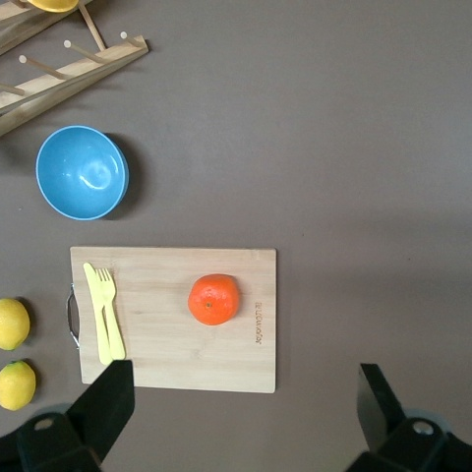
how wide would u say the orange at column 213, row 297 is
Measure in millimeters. 72 mm
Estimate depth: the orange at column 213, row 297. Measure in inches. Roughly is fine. 21 in
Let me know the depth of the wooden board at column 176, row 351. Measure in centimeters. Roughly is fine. 62 cm
